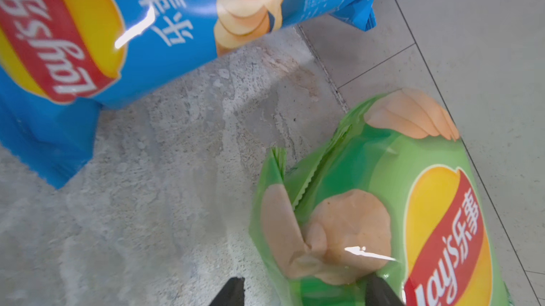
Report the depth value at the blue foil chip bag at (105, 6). ~6.8 centimetres
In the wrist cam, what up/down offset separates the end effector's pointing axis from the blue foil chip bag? 9.1 centimetres up
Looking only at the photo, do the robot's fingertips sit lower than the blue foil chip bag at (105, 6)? yes
